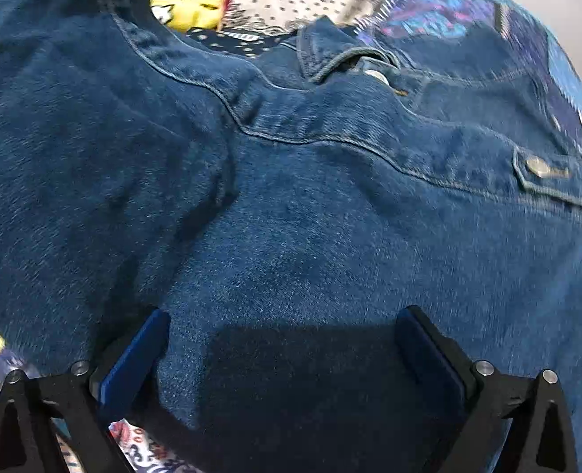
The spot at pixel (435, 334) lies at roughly 7.8 cm from the camera.
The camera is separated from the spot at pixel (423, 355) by 7.8 cm.
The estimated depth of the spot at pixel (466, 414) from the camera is 5.0 cm.
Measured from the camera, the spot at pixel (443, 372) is 6.6 cm away.
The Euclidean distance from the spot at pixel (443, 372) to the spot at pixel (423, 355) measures 1.2 cm.
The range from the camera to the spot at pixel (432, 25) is 22.2 cm.
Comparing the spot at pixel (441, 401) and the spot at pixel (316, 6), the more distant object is the spot at pixel (316, 6).
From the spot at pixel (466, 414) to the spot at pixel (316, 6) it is 44.6 cm.
